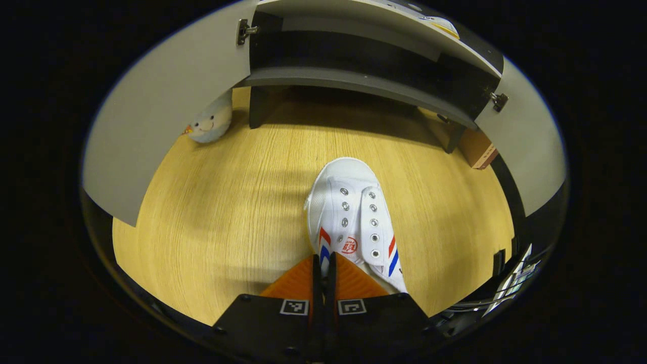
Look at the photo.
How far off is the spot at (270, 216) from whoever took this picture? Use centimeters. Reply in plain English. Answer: From the viewpoint of this photo, the spot at (270, 216) is 18.5 centimeters away.
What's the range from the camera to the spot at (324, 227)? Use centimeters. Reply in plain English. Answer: The camera sees the spot at (324, 227) at a depth of 13.1 centimeters.
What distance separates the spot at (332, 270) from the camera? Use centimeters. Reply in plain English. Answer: In this image, the depth of the spot at (332, 270) is roughly 9.5 centimeters.
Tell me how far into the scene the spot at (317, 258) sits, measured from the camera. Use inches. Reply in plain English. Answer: The range from the camera to the spot at (317, 258) is 4.5 inches.
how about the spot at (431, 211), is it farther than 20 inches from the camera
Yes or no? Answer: no
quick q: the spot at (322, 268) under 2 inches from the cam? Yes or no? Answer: no
